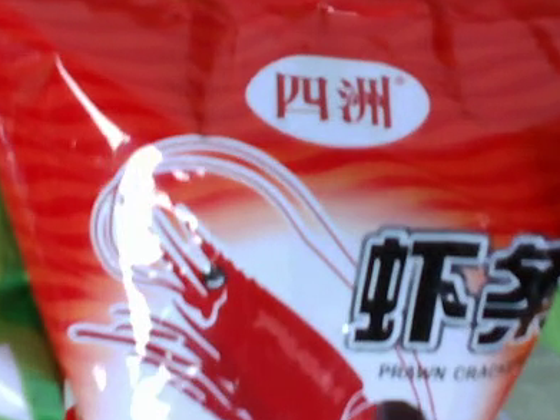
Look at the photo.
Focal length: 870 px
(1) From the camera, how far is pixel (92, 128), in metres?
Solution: 0.169 m, roughly.
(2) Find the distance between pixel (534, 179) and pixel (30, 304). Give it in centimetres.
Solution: I'd say 11.3 cm.
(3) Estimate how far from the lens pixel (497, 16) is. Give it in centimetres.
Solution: Around 18.9 cm.
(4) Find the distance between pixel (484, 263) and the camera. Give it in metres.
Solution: It's roughly 0.185 m from the lens.
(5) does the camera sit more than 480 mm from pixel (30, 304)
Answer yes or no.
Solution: no
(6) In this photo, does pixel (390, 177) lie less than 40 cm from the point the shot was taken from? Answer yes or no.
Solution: yes
